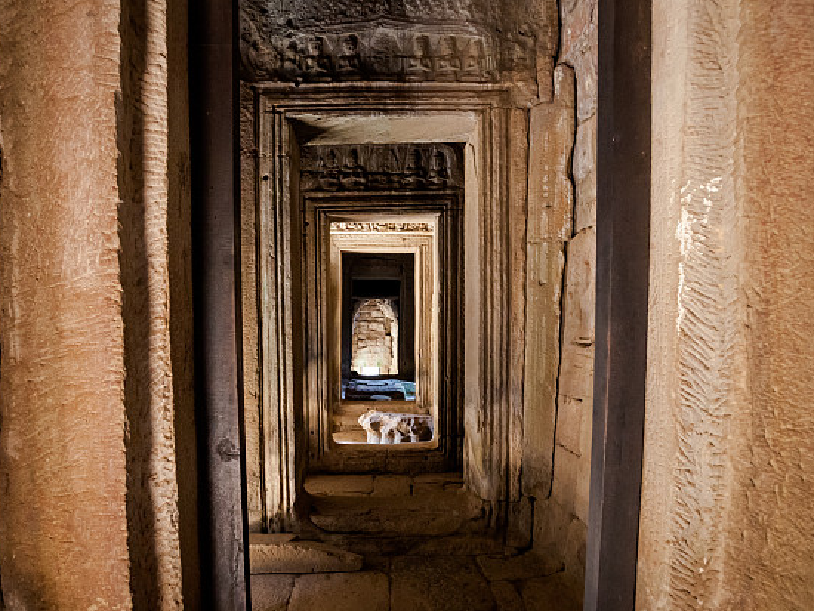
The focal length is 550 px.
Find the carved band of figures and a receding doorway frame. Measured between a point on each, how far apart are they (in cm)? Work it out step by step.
Carved band of figures: at (375, 58), depth: about 279.9 cm
Receding doorway frame: at (480, 290), depth: about 288.9 cm
Offset in the image plane: about 130.0 cm
Depth offset = 288.9 - 279.9 = 9.0 cm
Distance = sqrt(offset in the image plane^2 + depth offset^2) = sqrt(130.0^2 + 9.0^2) = 130.3 cm
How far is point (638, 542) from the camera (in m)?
1.40
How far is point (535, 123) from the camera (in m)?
2.72
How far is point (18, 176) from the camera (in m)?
1.22
